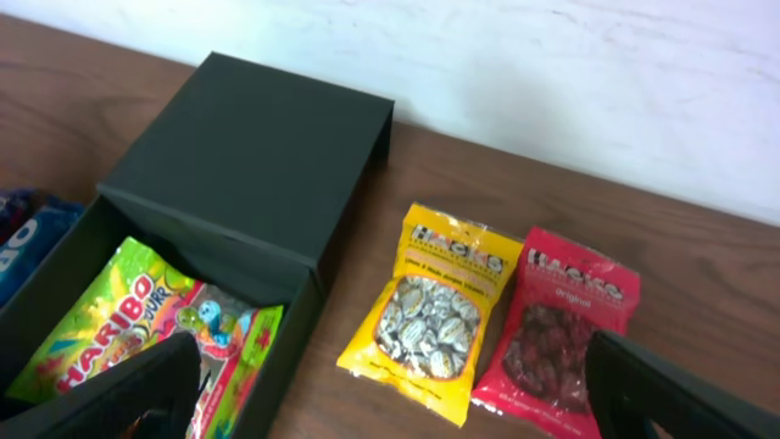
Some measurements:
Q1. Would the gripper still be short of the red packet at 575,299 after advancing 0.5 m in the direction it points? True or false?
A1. False

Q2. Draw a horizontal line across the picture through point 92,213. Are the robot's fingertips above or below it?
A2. Below

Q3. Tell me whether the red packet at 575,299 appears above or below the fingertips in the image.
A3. Above

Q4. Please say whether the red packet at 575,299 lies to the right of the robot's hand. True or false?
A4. True

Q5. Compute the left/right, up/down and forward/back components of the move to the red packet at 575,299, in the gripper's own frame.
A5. 0.163 m to the right; 0.136 m down; 0.211 m forward

